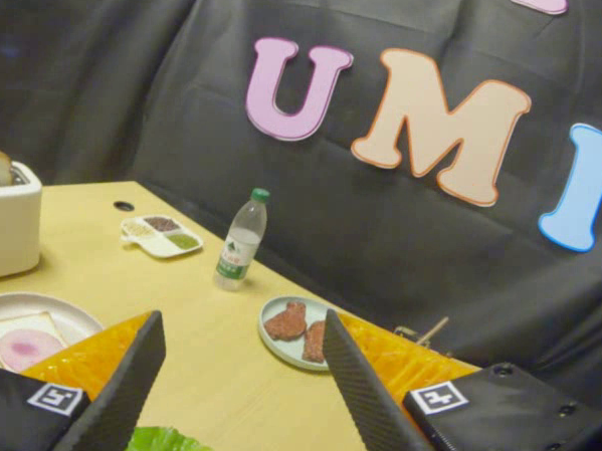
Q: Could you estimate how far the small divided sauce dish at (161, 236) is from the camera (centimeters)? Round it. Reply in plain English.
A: The distance between the lens and the small divided sauce dish at (161, 236) is 69cm.
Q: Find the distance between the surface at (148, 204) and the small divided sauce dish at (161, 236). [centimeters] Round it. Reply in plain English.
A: Between the surface at (148, 204) and the small divided sauce dish at (161, 236), the distance is 23cm.
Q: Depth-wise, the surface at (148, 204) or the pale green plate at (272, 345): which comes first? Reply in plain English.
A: The nearer to the camera, of the surface at (148, 204) and the pale green plate at (272, 345), is the pale green plate at (272, 345).
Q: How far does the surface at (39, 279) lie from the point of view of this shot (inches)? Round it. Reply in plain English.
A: The estimated depth of the surface at (39, 279) from the camera is 16in.
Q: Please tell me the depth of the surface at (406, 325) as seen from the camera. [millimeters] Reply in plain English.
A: From where the picture was taken, the surface at (406, 325) is about 769mm away.
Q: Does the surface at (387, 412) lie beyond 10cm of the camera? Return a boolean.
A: False
